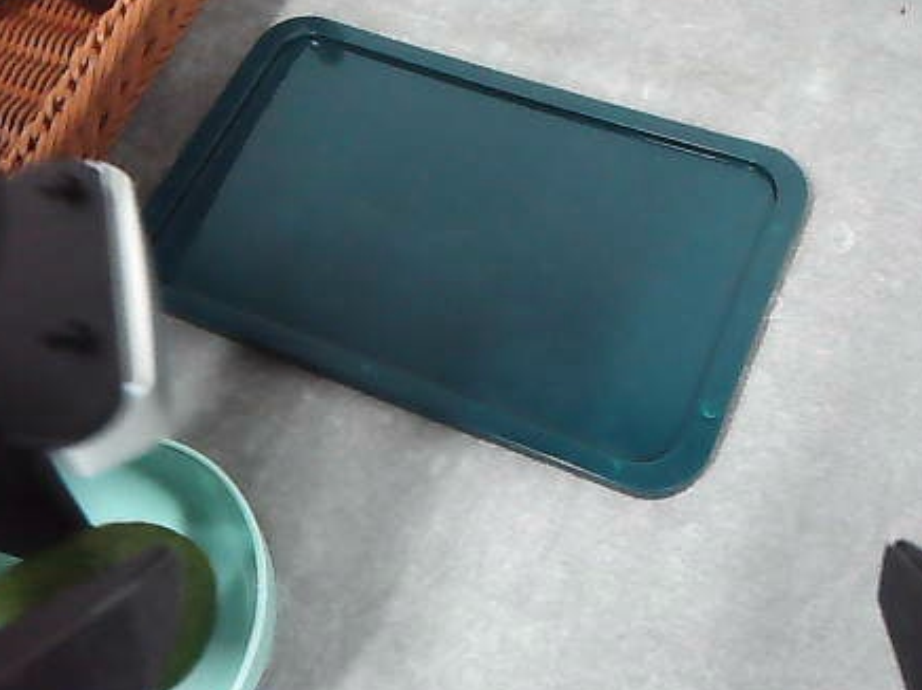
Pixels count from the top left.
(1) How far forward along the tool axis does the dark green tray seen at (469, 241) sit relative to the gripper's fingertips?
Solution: The dark green tray seen at (469, 241) is 29.6cm ahead.
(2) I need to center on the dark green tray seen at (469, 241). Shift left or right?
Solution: Hmm, left.
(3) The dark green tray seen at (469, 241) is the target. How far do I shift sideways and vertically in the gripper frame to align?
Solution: Aligning the claw with the dark green tray seen at (469, 241) in the gripper frame takes 2.6cm left and 3.5cm down.
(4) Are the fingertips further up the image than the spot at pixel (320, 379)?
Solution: No.
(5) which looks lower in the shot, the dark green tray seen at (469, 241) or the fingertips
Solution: The fingertips are lower in the shot.
